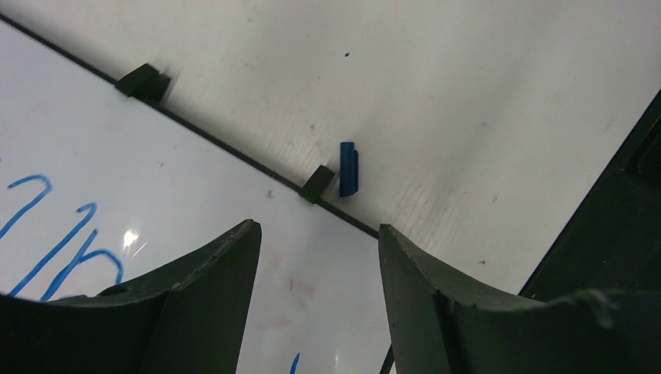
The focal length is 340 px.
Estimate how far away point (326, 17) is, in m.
0.25
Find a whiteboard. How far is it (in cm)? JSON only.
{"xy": [111, 173], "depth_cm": 21.9}
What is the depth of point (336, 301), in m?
0.22
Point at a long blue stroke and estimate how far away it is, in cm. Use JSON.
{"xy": [88, 208], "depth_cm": 20.8}
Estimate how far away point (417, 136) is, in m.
0.26
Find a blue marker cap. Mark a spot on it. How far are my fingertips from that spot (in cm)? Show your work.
Where the fingertips would meet: at (316, 229), depth ≈ 14.9 cm
Blue marker cap: at (348, 148), depth ≈ 25.7 cm
Ahead = object depth - fingertip depth = 25.7 - 14.9 = 10.8 cm
Right of the fingertips ≈ 2.0 cm
Down from the fingertips ≈ -4.9 cm
Straight-line distance = √(ahead² + right² + down²) = √(10.8² + 2.0² + (-4.9)²) = 12.0 cm
